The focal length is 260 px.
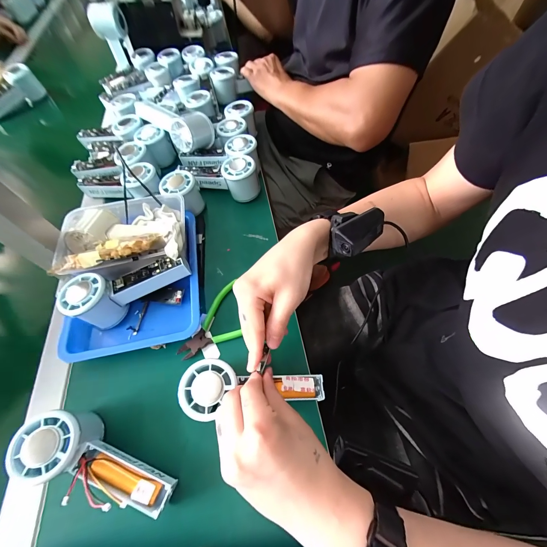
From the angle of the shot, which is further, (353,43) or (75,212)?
(353,43)

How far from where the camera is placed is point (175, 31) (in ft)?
2.308

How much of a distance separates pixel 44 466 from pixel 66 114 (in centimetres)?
169.8

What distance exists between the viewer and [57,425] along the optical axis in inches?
9.70

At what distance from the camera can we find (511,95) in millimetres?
230

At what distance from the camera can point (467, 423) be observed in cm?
28.3

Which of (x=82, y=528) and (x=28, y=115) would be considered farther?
(x=28, y=115)

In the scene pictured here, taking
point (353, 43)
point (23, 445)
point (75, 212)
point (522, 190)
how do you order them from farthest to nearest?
point (353, 43) > point (75, 212) > point (23, 445) > point (522, 190)

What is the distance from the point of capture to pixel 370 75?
0.385 metres

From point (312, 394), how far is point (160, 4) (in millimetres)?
890

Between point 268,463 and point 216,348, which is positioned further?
point 216,348

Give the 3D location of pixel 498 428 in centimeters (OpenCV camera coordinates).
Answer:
(22.8, 15.8, 26.1)

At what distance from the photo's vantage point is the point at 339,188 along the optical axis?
714 millimetres

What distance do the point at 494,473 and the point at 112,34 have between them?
1.013 m

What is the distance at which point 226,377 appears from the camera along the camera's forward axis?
268 mm

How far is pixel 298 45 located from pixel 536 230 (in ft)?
2.240

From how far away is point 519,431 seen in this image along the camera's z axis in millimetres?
240

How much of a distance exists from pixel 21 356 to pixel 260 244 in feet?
1.997

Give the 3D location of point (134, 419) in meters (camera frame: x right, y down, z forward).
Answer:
(-0.164, 0.172, 0.304)

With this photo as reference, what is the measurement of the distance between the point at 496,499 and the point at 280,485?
26.5 cm

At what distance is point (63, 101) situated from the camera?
1.250 meters

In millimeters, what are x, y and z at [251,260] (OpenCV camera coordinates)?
(-36, -22, 414)

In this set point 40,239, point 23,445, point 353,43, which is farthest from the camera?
point 353,43
